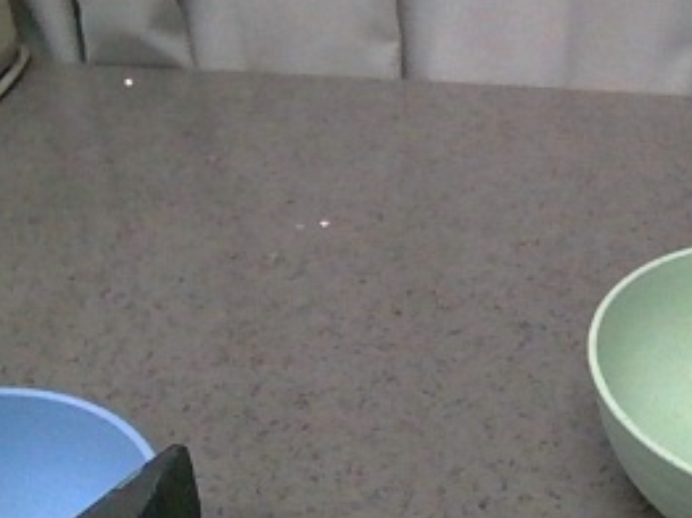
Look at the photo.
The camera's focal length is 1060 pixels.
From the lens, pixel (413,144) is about 23.5 inches away.
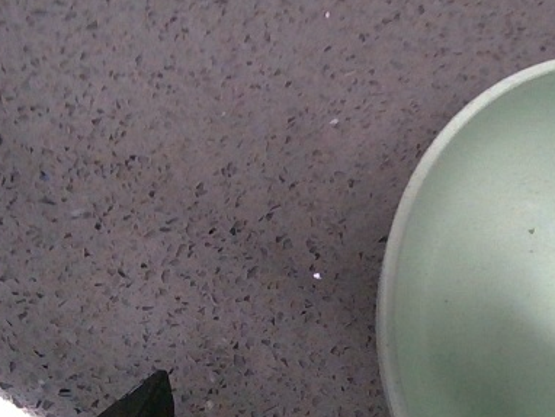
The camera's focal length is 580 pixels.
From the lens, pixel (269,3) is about 7.8 inches away.
